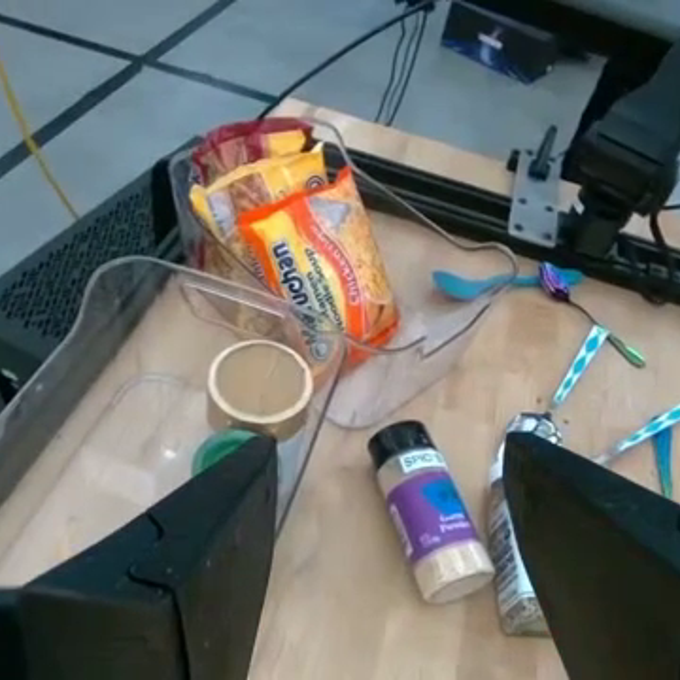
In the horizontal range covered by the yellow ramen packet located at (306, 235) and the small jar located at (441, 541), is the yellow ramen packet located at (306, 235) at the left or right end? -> Left
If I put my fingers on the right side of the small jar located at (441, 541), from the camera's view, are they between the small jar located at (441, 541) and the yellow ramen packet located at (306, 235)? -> No
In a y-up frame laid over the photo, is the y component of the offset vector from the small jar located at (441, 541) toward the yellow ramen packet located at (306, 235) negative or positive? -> Positive
